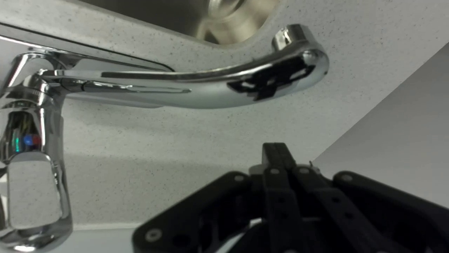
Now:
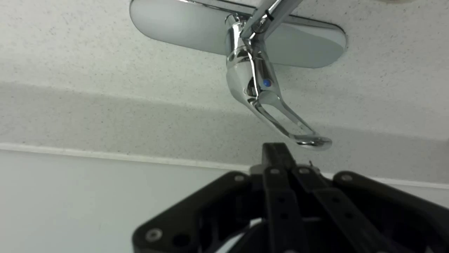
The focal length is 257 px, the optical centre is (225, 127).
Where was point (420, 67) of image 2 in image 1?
[262, 110]
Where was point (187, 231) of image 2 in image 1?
on the gripper
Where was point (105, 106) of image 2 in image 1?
out of view
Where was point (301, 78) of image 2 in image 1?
[143, 117]
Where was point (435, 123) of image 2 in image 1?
hidden
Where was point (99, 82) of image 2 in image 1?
out of view
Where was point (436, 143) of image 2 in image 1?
hidden
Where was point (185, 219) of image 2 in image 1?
on the gripper
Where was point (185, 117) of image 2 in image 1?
out of view
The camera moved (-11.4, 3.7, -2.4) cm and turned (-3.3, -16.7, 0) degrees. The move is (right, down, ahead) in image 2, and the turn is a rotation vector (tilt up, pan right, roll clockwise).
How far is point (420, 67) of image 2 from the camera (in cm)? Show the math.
Same point in image 1: (262, 110)
Lens distortion: small
Corrected for the turn = (262, 110) rotated by (3.3, 16.7, 0) degrees = (345, 93)
Disparity in x = 345 - 420 = -75 px
Pixels from centre = 345 - 225 = 120 px
Depth = (focal length * move right - pixels from centre * move ahead) / disparity = (257 * (-11.4) - 120 * (-2.4)) / (-75) = (-2929.8 - (-288)) / (-75) = -2641.8 / (-75) = 35.2 cm
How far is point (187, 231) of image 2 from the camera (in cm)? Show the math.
Same point in image 1: it moves with the camera, so can't triangulate
Depth ~ 8.9 cm
